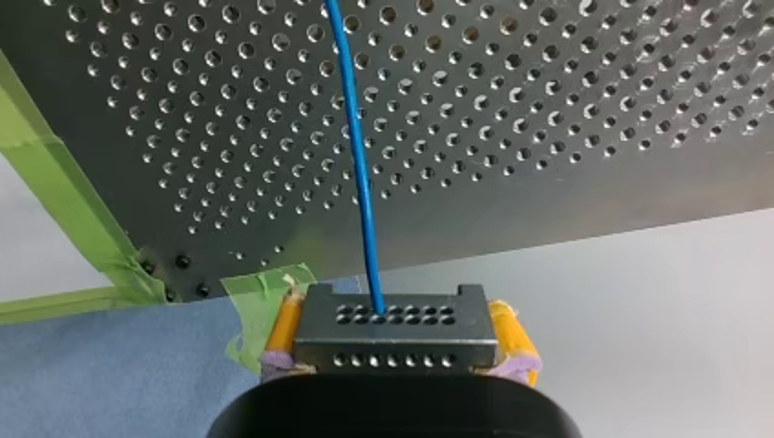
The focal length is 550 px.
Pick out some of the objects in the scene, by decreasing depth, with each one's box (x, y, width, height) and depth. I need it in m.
- blue cloth: [0, 297, 257, 141]; 0.572 m
- green masking tape: [223, 265, 93, 109]; 0.430 m
- green masking tape: [0, 51, 164, 272]; 0.346 m
- perforated black metal panel: [0, 0, 774, 299]; 0.339 m

